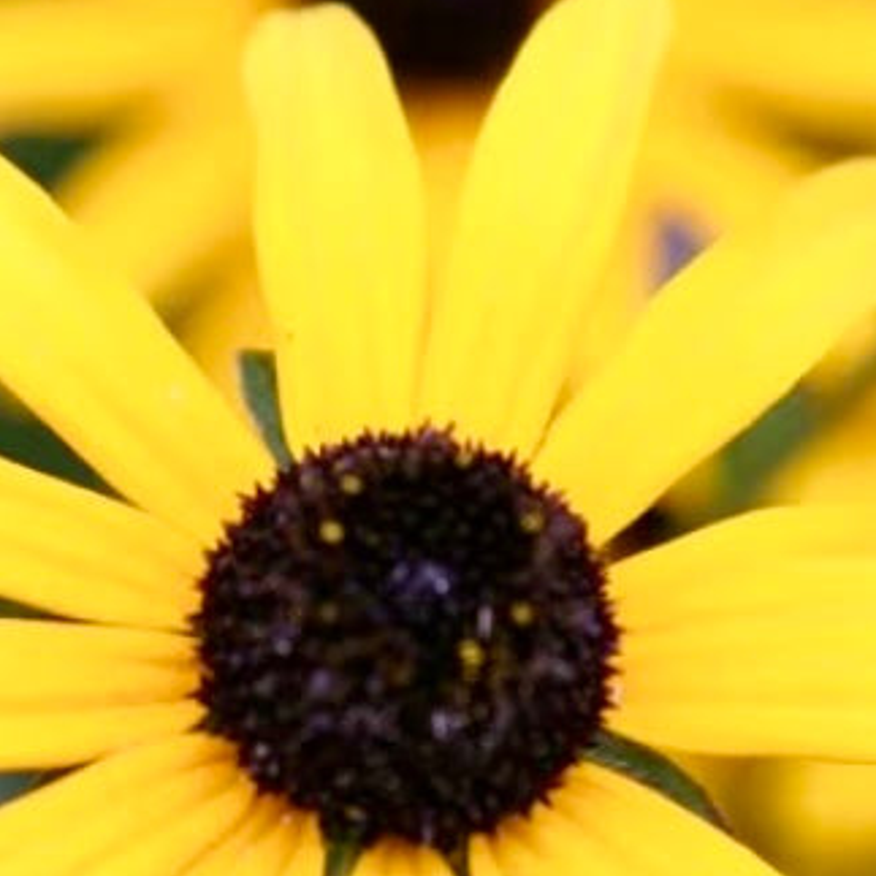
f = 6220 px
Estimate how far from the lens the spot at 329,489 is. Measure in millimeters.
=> 236 mm
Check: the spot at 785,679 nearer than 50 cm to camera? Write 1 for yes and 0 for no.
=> 1
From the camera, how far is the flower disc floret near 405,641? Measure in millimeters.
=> 232 mm
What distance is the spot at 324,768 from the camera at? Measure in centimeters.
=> 23 cm
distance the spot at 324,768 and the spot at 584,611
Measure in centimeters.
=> 1 cm
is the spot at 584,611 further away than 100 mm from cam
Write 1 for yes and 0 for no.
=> 1
